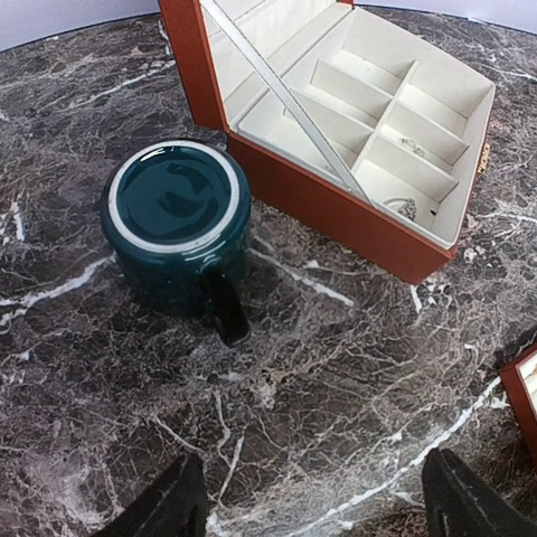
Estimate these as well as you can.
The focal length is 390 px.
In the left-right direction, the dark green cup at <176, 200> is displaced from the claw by 70 mm left.
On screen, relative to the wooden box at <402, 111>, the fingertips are lower.
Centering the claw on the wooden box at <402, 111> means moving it 82 mm right and 88 mm up.
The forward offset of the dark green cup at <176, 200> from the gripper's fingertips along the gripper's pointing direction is 122 mm.
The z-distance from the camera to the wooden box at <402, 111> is 321 mm.
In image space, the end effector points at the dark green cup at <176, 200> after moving up.
